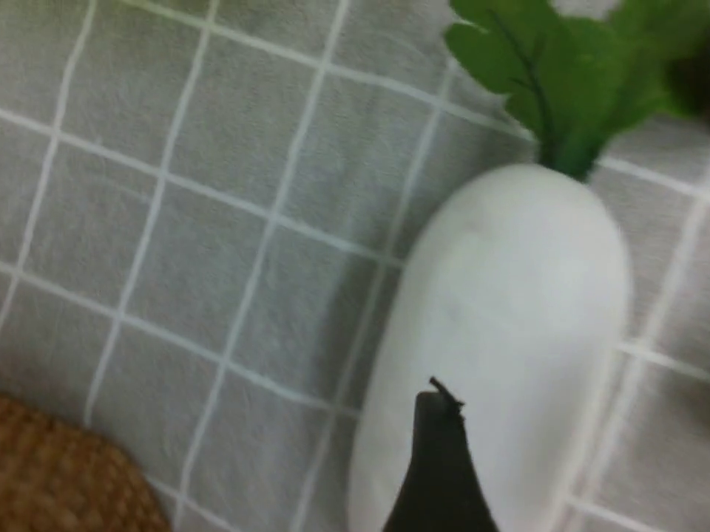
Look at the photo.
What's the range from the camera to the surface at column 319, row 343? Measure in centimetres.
20.7cm
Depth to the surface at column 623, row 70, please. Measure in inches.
7.1in
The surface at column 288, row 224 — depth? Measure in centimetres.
21.1cm
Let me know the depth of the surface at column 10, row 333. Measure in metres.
0.222m
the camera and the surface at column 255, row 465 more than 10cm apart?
yes
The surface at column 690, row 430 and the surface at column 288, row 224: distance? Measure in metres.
0.134m
